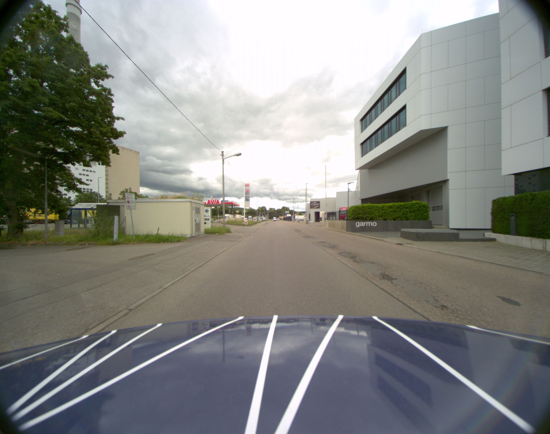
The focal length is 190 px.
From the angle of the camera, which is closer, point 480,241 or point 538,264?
point 538,264

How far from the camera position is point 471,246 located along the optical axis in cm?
922

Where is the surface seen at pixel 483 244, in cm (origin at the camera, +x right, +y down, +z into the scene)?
(1037, 127, 968)

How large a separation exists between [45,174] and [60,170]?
13.2 feet

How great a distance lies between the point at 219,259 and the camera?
26.8ft

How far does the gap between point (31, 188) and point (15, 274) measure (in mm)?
12580

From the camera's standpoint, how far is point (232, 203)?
4755cm

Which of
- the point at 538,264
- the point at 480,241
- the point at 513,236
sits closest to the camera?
the point at 538,264

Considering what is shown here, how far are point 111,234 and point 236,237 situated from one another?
831cm

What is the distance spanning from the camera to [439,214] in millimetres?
17750

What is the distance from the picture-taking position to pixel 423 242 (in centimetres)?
1073

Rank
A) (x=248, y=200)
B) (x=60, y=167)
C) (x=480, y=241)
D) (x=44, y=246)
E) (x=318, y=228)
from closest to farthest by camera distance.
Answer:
(x=480, y=241) → (x=44, y=246) → (x=60, y=167) → (x=318, y=228) → (x=248, y=200)

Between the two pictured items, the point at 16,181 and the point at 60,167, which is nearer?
the point at 16,181

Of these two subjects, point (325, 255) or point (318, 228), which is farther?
point (318, 228)

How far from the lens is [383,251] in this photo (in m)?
9.14

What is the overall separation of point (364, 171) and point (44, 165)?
3411 centimetres

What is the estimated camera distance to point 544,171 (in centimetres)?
885

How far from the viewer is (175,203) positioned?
558 inches

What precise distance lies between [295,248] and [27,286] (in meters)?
9.08

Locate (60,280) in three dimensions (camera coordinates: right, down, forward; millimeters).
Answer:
(-5768, 1640, 5167)

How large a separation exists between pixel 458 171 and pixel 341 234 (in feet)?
33.0

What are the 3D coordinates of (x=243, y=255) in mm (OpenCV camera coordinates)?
(-1498, 1663, 8982)

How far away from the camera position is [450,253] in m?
8.17
